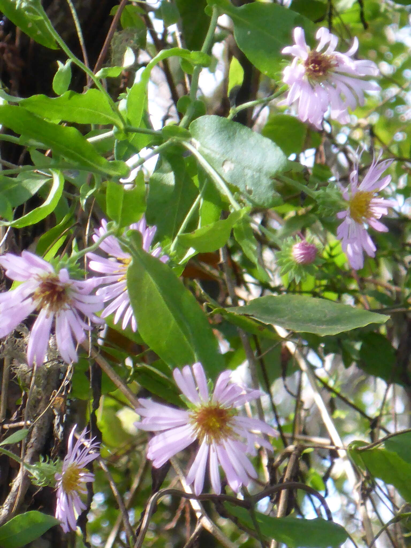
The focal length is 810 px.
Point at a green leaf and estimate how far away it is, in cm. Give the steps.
Location: (308, 314)
Opposite edges: (228, 308), (385, 321)
Size in the image = √((385 - 228)² + (321 - 308)²) = 158 px
Real size ≈ 4.8 cm
Distance from the camera = focal length × real size / size in the image = 810 × 4.8 / 158 = 24.6 cm
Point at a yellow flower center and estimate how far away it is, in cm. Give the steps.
Location: (212, 422)
Opposite edges: (190, 418), (231, 425)
Size in the image = √((231 - 190)² + (425 - 418)²) = 42 px
Real size ≈ 1.3 cm
Distance from the camera = focal length × real size / size in the image = 810 × 1.3 / 42 = 25.1 cm
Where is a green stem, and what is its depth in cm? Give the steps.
Location: (76, 60)
Opposite edges: (33, 6), (122, 120)
Size in the image = √((122 - 33)² + (120 - 6)²) = 145 px
Real size ≈ 4.6 cm
Distance from the camera = focal length × real size / size in the image = 810 × 4.6 / 145 = 25.7 cm
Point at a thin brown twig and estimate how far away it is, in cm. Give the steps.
Location: (112, 375)
Opposite edges: (84, 342), (139, 406)
Size in the image = √((139 - 84)² + (406 - 342)²) = 84 px
Real size ≈ 3.1 cm
Distance from the camera = focal length × real size / size in the image = 810 × 3.1 / 84 = 29.9 cm
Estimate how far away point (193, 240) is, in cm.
24.4
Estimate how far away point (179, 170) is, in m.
0.294
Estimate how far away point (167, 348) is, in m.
0.240
